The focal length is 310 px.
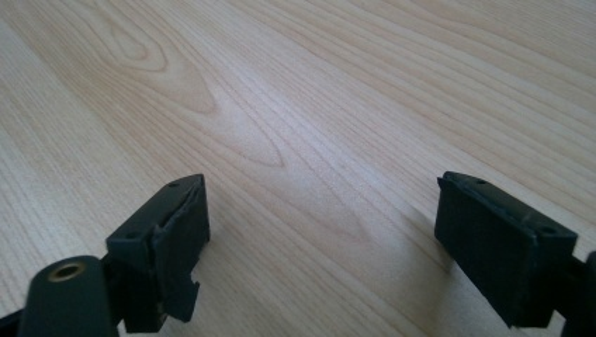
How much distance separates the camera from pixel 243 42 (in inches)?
6.03

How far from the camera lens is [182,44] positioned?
0.15 meters

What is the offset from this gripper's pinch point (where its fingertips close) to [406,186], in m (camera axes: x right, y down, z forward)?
(0.033, 0.000, 0.005)

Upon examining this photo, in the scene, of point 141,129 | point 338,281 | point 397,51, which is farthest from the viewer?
point 397,51

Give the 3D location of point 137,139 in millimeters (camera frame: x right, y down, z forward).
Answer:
(-67, -12, 127)

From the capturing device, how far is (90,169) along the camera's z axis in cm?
12.1

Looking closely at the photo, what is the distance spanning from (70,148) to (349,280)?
0.12 m

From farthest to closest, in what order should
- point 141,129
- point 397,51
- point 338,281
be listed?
point 397,51 → point 141,129 → point 338,281

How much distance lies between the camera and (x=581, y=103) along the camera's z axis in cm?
13.7

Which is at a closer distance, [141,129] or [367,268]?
[367,268]

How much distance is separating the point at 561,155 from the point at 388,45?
8.9 cm

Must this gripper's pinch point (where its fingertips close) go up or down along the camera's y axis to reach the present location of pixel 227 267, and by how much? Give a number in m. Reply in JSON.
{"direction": "down", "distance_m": 0.027}

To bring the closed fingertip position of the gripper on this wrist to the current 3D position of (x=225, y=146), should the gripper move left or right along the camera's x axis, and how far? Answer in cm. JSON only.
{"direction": "left", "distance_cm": 3.8}

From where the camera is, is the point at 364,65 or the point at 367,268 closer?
the point at 367,268

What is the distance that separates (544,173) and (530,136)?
0.02 m

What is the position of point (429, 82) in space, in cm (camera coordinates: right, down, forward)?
(6.1, -4.0, 14.2)

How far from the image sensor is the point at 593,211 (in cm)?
11.4

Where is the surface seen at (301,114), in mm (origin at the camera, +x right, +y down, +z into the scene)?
(2, -23, 133)

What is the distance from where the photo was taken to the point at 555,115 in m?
0.13

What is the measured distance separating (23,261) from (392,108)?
0.497ft

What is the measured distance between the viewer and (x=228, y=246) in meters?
0.11

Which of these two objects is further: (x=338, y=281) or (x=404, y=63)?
(x=404, y=63)

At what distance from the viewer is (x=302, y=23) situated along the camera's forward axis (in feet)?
0.53

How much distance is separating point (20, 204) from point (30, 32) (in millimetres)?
101

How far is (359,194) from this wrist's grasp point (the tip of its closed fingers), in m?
0.01

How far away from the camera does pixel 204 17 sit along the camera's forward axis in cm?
16.2

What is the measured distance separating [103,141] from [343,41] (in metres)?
0.12
